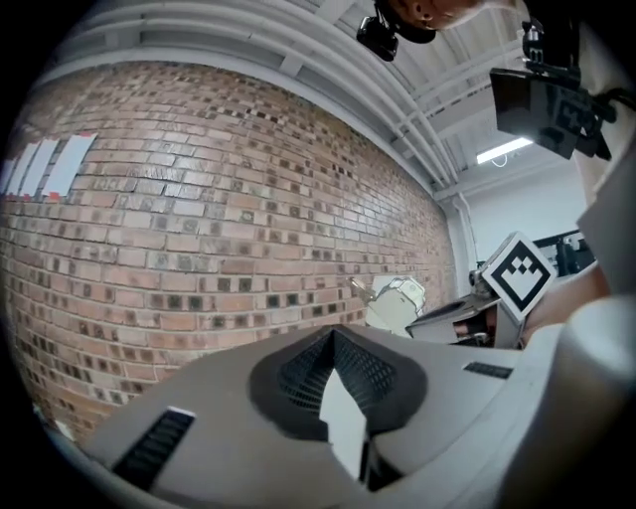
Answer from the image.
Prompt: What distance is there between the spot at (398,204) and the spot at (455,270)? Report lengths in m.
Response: About 2.271 metres apart.

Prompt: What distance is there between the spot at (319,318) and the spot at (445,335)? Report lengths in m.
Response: About 0.512 metres apart.

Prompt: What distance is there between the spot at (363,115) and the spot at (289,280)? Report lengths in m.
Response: About 1.981 metres apart.

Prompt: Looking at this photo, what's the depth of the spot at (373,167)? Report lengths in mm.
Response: Roughly 1058 millimetres from the viewpoint.

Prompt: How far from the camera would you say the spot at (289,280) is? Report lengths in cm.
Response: Around 54.7 centimetres.

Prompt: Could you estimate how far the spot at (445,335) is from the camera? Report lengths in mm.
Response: 131 millimetres or so.

